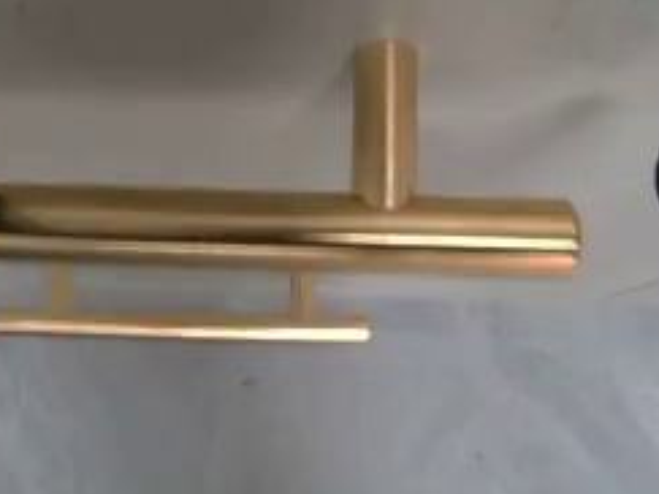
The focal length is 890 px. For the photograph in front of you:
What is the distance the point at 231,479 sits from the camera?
535 millimetres

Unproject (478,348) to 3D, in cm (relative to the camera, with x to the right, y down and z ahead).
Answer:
(9.1, 6.2, 56.6)

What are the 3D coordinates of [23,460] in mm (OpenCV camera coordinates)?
(-183, 126, 524)

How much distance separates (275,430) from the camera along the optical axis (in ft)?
1.807

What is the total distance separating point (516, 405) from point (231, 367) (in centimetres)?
17.7

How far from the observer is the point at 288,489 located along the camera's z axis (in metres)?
0.537

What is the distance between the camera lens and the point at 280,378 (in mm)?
559

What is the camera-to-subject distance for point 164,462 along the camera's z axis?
534mm

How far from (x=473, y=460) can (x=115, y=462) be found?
21.6 cm

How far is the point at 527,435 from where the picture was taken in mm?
564

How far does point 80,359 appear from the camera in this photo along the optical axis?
0.543m

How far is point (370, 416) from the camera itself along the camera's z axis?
0.559 metres

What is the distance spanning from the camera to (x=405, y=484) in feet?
1.792

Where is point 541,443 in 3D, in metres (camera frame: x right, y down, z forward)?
(0.128, 0.120, 0.566)
